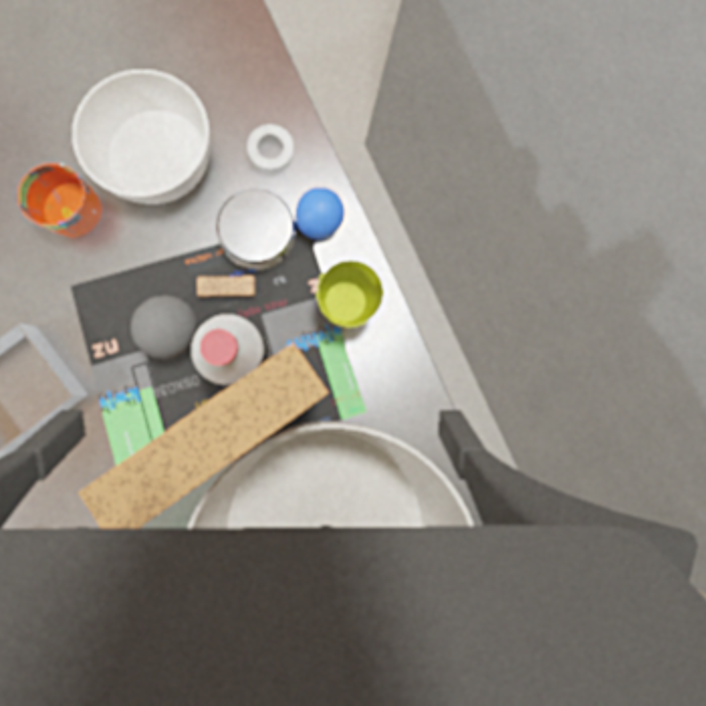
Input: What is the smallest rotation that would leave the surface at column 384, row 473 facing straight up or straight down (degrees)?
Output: 1 degree
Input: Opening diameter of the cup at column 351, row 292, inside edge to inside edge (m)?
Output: 0.066 m
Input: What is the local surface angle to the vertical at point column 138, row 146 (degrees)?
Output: 90 degrees
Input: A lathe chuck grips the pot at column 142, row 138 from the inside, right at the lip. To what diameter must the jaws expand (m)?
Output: 0.133 m
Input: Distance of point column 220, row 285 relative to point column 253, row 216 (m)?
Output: 0.083 m
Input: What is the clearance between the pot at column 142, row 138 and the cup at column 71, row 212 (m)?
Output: 0.011 m
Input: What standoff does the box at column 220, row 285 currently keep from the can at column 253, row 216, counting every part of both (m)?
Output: 0.011 m
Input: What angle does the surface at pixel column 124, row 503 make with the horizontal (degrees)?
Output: 0 degrees
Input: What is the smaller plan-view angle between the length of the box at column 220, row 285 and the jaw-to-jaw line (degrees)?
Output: 2 degrees
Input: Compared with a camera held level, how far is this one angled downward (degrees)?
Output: 84 degrees
